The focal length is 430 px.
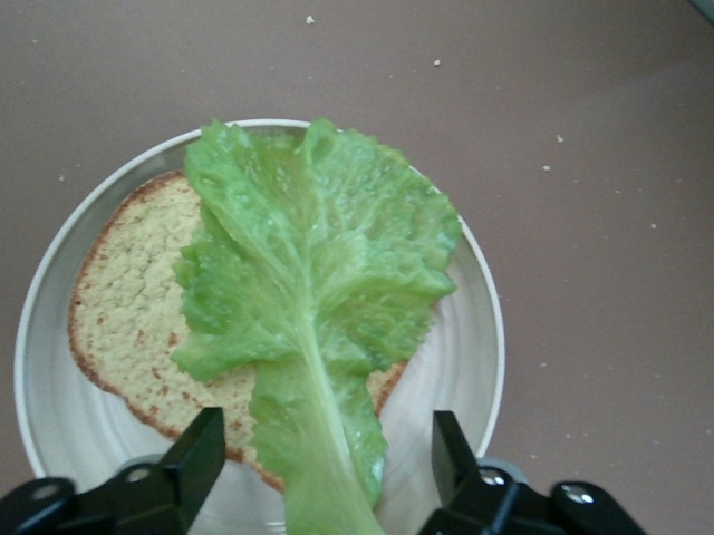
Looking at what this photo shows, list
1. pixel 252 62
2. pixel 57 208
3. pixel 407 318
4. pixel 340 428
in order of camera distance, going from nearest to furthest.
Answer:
1. pixel 340 428
2. pixel 407 318
3. pixel 57 208
4. pixel 252 62

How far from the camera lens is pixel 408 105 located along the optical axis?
230 millimetres

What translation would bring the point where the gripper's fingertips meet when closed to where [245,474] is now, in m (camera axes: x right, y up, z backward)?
(-0.038, -0.028, -0.020)

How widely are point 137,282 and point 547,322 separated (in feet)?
0.626

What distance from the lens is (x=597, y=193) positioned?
0.752ft

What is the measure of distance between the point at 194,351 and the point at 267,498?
0.073 m

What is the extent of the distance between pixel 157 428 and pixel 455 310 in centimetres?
13.8

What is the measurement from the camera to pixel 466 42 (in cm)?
23.9

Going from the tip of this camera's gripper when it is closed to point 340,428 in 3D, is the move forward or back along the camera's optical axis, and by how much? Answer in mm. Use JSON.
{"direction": "back", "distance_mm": 22}

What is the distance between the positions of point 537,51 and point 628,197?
0.315ft

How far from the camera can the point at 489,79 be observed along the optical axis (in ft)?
0.775

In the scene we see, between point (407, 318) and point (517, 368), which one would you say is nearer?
point (407, 318)

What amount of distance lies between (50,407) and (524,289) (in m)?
0.221

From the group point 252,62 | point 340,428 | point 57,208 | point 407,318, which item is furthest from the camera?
point 252,62

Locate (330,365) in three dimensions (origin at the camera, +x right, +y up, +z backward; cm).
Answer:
(-1.0, -3.3, -15.0)

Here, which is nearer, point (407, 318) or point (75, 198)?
point (407, 318)

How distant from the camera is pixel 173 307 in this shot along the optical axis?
0.178 meters

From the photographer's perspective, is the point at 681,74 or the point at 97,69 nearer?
the point at 97,69

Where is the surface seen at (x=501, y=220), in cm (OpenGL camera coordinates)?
(7.3, 2.6, -22.3)

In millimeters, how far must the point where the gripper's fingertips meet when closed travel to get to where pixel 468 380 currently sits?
66

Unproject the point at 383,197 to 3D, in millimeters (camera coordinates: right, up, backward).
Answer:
(9, 28, -166)

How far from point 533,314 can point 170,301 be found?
17.0 centimetres

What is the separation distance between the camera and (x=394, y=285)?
16.0 cm

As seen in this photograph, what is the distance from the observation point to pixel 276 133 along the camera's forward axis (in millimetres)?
193

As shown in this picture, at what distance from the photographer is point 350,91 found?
0.750 feet

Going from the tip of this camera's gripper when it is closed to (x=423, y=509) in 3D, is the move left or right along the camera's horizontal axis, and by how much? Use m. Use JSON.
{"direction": "right", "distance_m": 0.037}

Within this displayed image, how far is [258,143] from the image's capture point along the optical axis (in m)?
0.161
